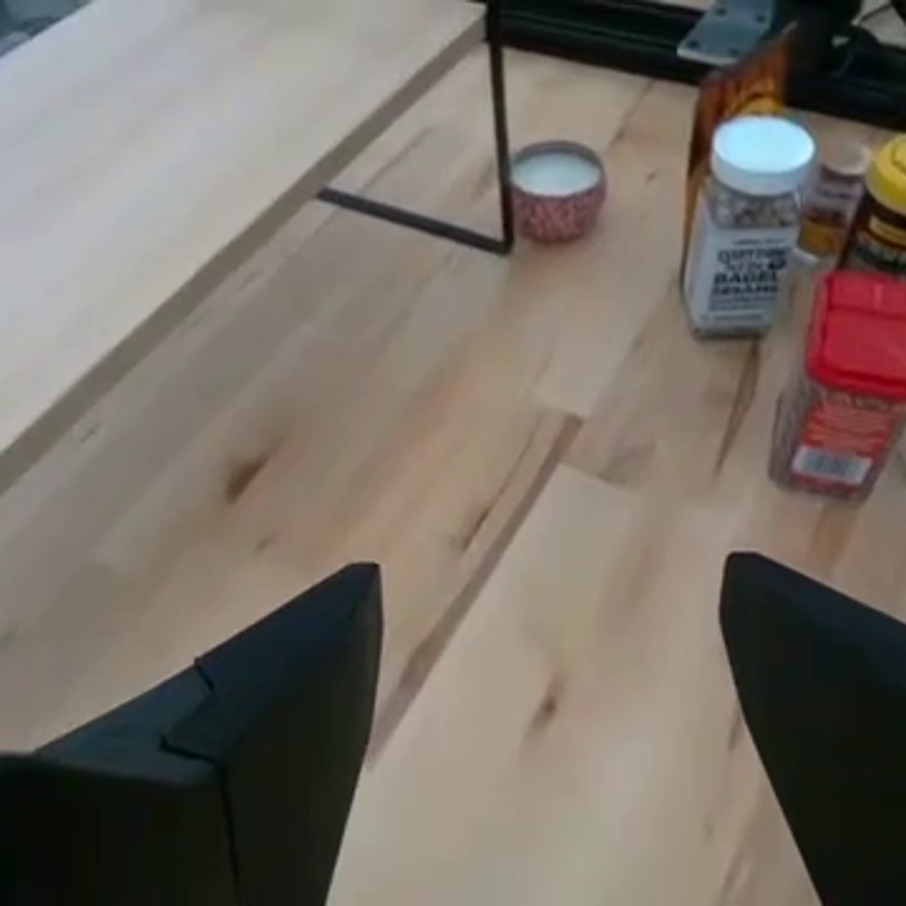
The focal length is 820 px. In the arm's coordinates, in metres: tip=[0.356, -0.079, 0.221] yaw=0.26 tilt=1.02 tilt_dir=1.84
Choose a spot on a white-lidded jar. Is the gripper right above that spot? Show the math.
White-lidded jar: pixel (763, 149)
Where the gripper would land: below the image
Gap right in the image ≈ 0.114 m
Gap up in the image ≈ 0.280 m
Image right, in the arm's axes = (cos(yaw), sin(yaw)) = (cos(0.26), sin(0.26)) = (0.966, 0.257)
Image up, in the arm's axes = (-sin(yaw), cos(yaw)) = (-0.257, 0.966)
Move = gap right × image right + gap up × image up = 0.114 × (0.966, 0.257) + 0.280 × (-0.257, 0.966) = (0.038, 0.300) m
Target = tip + move = (0.356, -0.079) + (0.038, 0.300) = (0.394, 0.221) m
Distance to move = √(0.038² + 0.300²) = 0.302 m
Lined up (within 0.02 m)? 0.302 ≥ 0.02, so no
